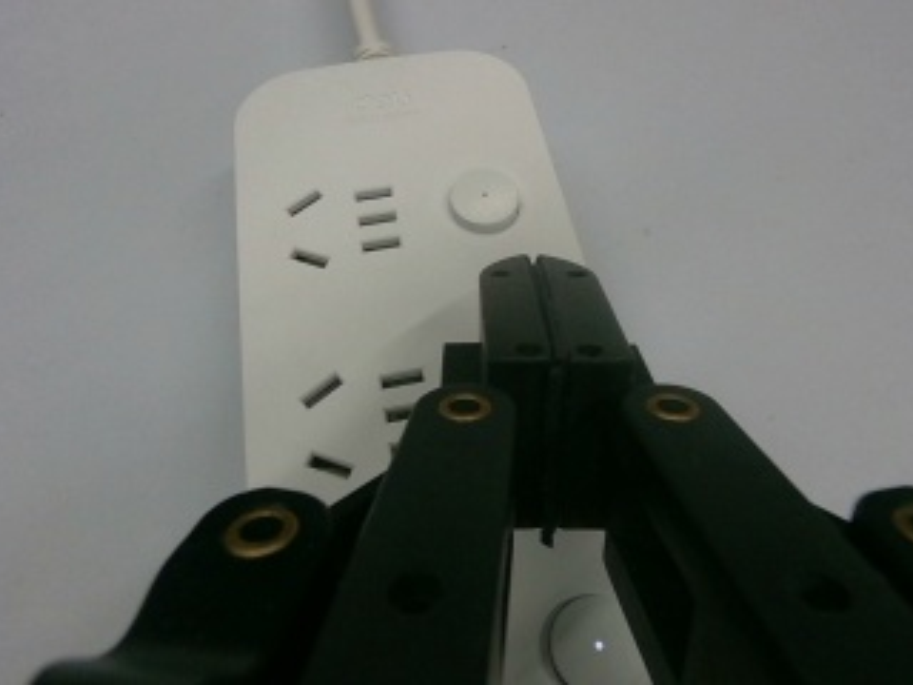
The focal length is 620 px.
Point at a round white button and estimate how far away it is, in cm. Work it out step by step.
Position in the image: (483, 201)
Endpoints: (449, 201), (520, 201)
Apparent size = 520 - 449 = 71 px
True size ≈ 1.5 cm
Depth = focal length × true size / apparent size = 620 × 1.5 / 71 = 13.1 cm
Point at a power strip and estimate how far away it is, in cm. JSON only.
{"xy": [340, 286], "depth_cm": 11.9}
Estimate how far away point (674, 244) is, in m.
0.165
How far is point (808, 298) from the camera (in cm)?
15.9
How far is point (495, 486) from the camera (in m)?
0.064
